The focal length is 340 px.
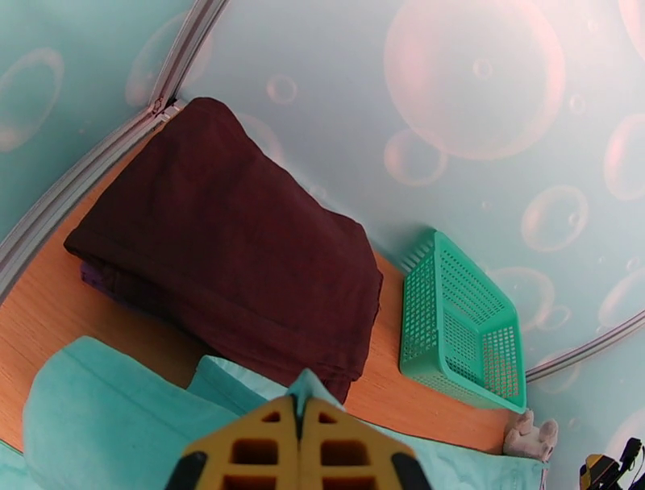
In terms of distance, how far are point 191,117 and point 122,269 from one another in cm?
21.1

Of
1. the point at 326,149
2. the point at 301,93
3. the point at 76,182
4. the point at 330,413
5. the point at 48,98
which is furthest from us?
the point at 326,149

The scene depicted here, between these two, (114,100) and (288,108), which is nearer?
(114,100)

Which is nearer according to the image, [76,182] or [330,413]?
[330,413]

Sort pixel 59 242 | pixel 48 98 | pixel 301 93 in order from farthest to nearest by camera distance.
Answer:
pixel 301 93 → pixel 59 242 → pixel 48 98

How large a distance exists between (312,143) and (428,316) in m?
0.32

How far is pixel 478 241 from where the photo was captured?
0.57m

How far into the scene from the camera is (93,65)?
0.27 m

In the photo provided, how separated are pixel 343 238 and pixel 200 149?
206 mm

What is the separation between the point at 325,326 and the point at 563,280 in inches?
23.45

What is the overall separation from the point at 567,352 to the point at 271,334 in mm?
962

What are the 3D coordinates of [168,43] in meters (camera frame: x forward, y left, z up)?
(0.391, 0.191, 0.291)

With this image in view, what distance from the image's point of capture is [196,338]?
300 mm

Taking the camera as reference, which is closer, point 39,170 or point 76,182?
point 39,170

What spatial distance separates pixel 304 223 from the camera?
0.40 meters

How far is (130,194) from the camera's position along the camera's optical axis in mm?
318

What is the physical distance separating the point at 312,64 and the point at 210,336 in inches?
15.08

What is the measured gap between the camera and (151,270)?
283mm

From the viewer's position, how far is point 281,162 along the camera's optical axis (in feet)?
1.86

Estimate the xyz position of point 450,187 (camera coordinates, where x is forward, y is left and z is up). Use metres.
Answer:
(0.517, -0.246, 0.099)

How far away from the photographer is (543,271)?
0.57 meters

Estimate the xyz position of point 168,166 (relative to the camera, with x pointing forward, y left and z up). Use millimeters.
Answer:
(349, 149, 90)

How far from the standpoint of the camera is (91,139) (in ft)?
1.25
